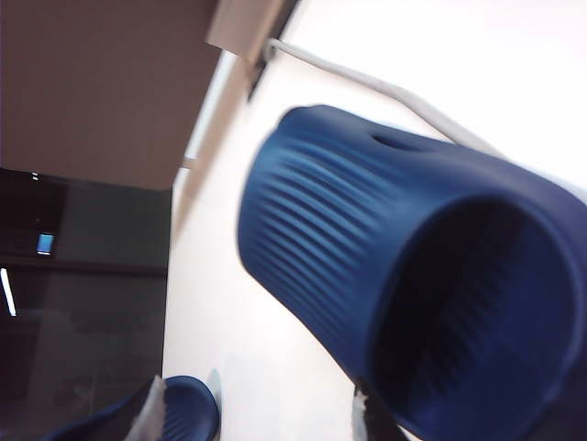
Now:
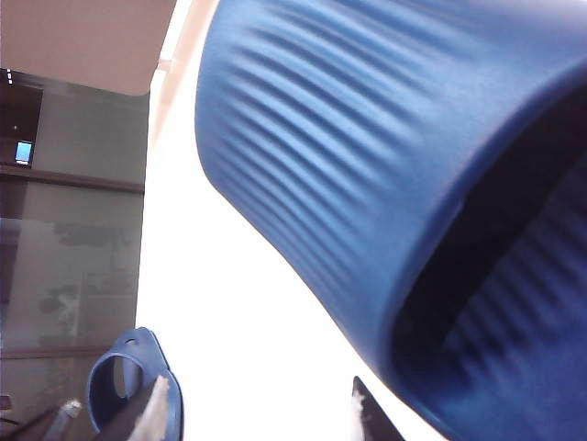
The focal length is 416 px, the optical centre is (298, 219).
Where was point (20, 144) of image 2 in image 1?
[42, 236]
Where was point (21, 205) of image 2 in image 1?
[43, 295]
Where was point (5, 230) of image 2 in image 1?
[26, 320]
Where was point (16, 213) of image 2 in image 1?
[38, 303]
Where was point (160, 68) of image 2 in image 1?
[183, 166]
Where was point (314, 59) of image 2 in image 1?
[312, 193]
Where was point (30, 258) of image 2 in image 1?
[48, 348]
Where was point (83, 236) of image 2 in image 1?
[99, 323]
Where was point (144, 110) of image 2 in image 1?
[161, 198]
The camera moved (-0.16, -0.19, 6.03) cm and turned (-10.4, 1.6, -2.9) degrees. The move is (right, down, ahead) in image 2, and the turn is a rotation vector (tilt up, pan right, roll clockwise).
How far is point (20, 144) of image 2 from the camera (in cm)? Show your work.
In image 1: (42, 236)
Lens distortion: small
Without the rotation = (42, 236) rotated by (10.4, -1.6, 2.9) degrees = (24, 146)
Shift in x = 24 − 20 = 4 px, too small to triangulate
Depth ≈ 269.7 cm
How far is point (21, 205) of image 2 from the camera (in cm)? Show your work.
In image 1: (43, 295)
Lens distortion: small
Without the rotation = (43, 295) rotated by (10.4, -1.6, 2.9) degrees = (29, 206)
Shift in x = 29 − 21 = 8 px, too small to triangulate
Depth ≈ 259.4 cm
